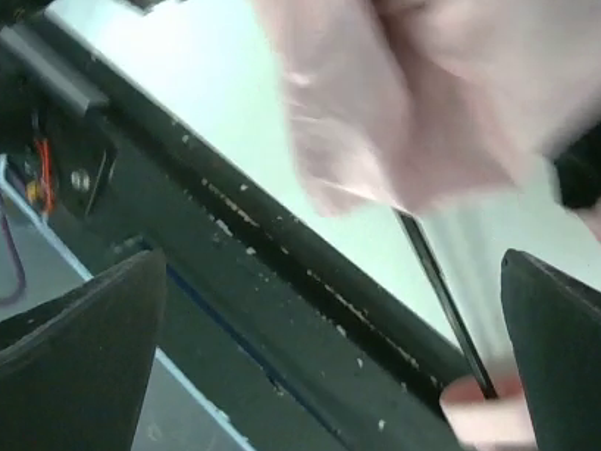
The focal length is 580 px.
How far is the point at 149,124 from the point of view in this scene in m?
0.406

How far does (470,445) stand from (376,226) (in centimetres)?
12.5

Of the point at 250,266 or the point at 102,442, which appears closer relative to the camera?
the point at 102,442

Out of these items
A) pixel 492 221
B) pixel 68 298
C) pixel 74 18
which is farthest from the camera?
pixel 74 18

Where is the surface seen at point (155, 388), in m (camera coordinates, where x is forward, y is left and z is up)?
(0.450, 0.110, -0.124)

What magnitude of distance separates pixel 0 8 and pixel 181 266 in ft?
0.668

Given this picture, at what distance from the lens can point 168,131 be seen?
0.396 metres

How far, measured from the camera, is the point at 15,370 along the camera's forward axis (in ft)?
0.278

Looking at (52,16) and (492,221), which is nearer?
(492,221)

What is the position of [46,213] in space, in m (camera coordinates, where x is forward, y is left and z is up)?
(0.486, 0.209, 0.010)

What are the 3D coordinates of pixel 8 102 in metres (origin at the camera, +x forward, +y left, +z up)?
(0.431, 0.215, 0.091)

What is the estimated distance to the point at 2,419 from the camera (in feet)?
0.269

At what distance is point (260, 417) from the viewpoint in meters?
0.389

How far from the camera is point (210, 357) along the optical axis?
406 millimetres

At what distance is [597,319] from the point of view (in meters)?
0.094

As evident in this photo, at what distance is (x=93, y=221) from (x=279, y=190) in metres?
0.180

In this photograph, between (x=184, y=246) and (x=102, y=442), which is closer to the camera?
(x=102, y=442)

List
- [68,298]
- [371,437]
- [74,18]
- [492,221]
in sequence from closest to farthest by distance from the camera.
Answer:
1. [68,298]
2. [492,221]
3. [371,437]
4. [74,18]

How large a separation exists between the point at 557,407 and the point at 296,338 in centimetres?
25.5

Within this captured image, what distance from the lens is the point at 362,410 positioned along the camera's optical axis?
1.119 feet

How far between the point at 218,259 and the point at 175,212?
0.047 metres

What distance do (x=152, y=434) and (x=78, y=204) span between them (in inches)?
7.36

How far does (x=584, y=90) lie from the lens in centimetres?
23.6
